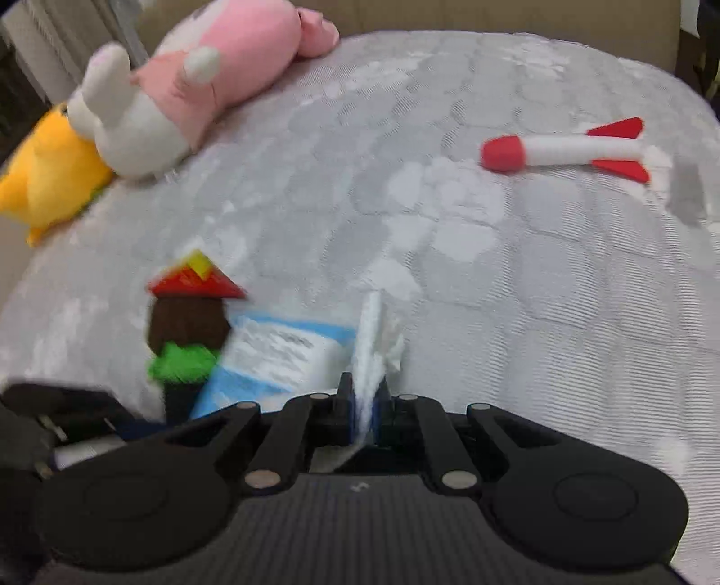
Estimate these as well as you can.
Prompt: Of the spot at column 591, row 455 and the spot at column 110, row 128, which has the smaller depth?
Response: The spot at column 591, row 455

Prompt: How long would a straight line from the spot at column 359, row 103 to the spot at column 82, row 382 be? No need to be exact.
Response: About 473 mm

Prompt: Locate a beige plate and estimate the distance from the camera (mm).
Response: There isn't a beige plate in this view.

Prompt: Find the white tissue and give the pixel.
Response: column 376, row 347

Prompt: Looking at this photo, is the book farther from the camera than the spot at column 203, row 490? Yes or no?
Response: The camera can't see the book from here.

